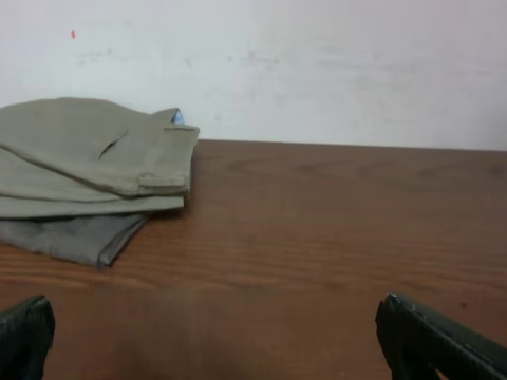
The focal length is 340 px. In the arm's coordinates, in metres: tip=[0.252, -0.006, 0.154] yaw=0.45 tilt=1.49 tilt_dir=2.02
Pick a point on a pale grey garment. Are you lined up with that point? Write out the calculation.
Pale grey garment: at (86, 239)
Spot straight below the gripper: below the image
Gap right in the image ≈ -0.118 m
Gap up in the image ≈ 0.200 m
Image right, in the arm's axes = (cos(yaw), sin(yaw)) = (cos(0.45), sin(0.45)) = (0.900, 0.435)
Image up, in the arm's axes = (-sin(yaw), cos(yaw)) = (-0.435, 0.900)
Move = gap right × image right + gap up × image up = -0.118 × (0.900, 0.435) + 0.200 × (-0.435, 0.900) = (-0.193, 0.129) m
Target = tip + move = (0.252, -0.006) + (-0.193, 0.129) = (0.059, 0.123) m
Distance to move = √((-0.193)² + 0.129²) = 0.232 m
Lined up (within 0.02 m)? 0.232 ≥ 0.02, so no
